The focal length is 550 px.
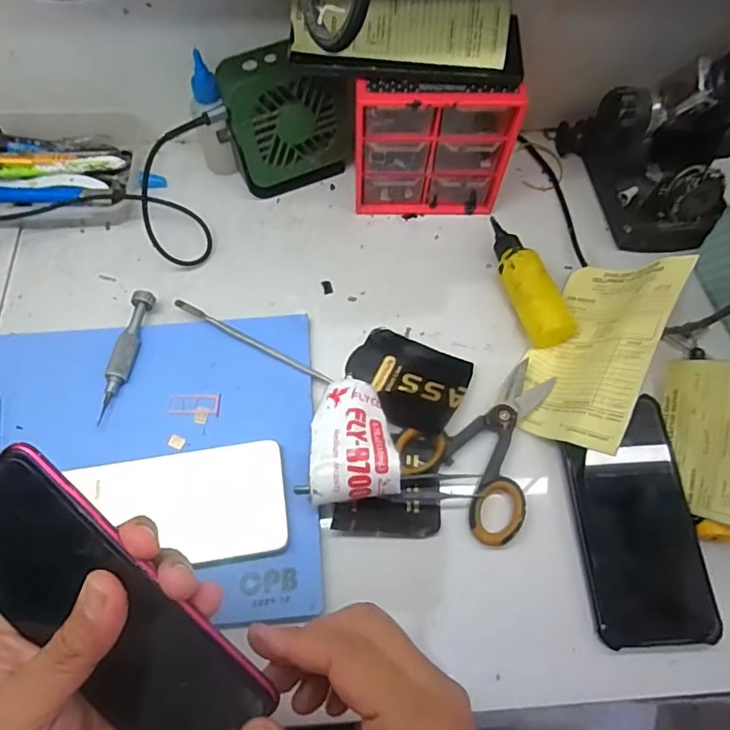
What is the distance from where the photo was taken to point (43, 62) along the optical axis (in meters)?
0.465

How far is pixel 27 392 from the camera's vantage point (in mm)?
408

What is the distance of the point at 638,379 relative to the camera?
36.7 cm

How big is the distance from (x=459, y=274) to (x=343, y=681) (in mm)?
341

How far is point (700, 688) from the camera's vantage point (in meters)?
0.342

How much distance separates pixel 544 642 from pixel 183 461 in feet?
0.885

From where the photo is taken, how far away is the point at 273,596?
0.354m

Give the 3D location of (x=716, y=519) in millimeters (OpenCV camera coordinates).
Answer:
(230, 101, 362)

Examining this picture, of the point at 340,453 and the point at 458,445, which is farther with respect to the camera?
the point at 458,445

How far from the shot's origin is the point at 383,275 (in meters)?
0.476

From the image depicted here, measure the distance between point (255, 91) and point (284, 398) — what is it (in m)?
0.236

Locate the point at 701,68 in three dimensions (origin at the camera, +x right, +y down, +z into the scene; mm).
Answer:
(242, -213, 397)

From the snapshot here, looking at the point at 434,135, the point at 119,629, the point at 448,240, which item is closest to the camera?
the point at 119,629

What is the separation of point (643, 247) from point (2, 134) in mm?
571

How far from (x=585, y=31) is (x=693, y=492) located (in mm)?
405

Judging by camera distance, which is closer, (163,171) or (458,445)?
(458,445)

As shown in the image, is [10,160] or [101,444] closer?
[101,444]

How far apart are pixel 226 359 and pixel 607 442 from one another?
11.05 inches

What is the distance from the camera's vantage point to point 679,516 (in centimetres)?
37.4

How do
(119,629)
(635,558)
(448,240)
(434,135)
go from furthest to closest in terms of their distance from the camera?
(448,240) → (434,135) → (635,558) → (119,629)

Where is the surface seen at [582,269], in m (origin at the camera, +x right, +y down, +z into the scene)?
(0.183, -0.081, 0.466)

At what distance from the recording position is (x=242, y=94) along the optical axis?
421 mm

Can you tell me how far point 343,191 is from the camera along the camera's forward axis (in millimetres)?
513
